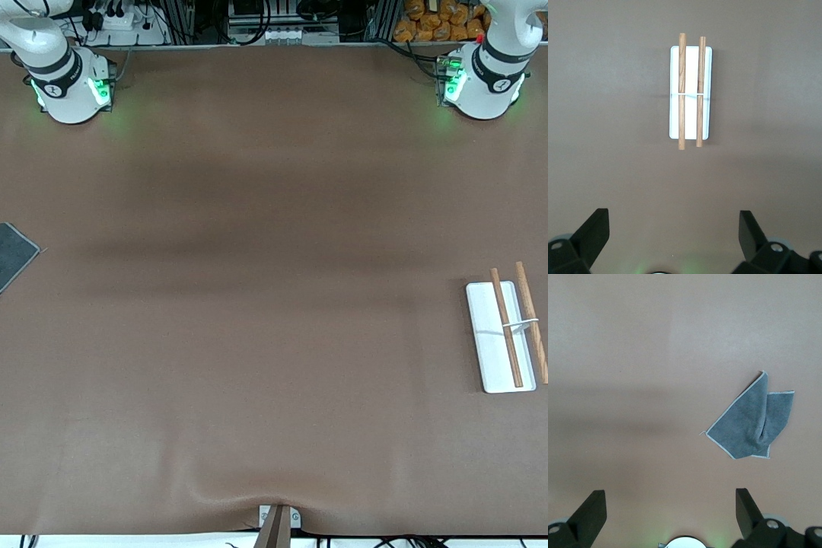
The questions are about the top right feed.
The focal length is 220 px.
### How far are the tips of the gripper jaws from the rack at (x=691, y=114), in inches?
Approximately 16.1 inches.

